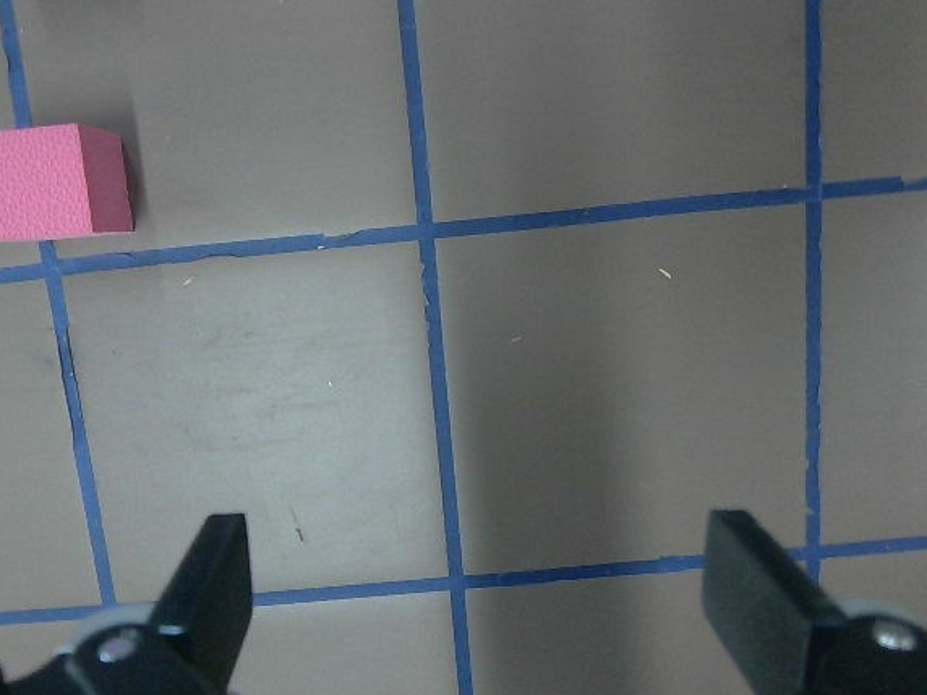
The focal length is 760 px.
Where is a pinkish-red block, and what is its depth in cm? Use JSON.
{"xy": [54, 182], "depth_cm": 41.2}
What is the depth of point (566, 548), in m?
0.51
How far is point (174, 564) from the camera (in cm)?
51.5
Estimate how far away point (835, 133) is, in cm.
45.8
